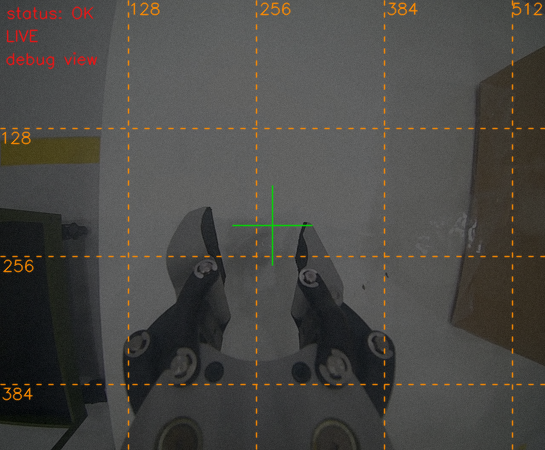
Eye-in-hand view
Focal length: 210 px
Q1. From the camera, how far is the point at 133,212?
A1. About 14.4 centimetres.

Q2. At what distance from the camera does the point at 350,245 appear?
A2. About 16.4 centimetres.

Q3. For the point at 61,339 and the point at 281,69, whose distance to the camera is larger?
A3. The point at 61,339.

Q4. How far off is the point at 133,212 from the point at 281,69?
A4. About 15.7 centimetres.

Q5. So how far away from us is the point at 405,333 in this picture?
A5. About 17.2 centimetres.

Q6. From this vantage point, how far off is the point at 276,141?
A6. About 15.5 centimetres.

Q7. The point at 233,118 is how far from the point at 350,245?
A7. About 13.5 centimetres.

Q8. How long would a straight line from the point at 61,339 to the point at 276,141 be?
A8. About 82.5 centimetres.

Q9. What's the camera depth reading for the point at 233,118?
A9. About 15.1 centimetres.

